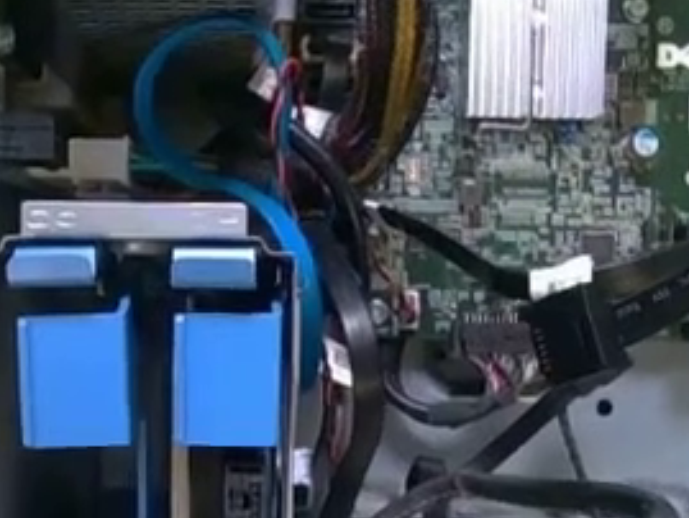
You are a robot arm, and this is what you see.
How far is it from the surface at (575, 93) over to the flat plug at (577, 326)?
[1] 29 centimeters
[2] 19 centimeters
2
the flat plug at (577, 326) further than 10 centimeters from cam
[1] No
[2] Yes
2
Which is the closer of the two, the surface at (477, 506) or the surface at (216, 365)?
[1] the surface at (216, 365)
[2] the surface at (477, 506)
1
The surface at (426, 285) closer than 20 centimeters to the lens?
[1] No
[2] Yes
1
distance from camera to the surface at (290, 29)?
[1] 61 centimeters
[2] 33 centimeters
2
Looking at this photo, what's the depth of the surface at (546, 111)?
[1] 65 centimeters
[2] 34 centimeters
2
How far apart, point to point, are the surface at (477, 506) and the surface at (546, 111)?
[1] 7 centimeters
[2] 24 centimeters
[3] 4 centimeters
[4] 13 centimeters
4
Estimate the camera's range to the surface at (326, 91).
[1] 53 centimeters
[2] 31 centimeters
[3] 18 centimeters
2
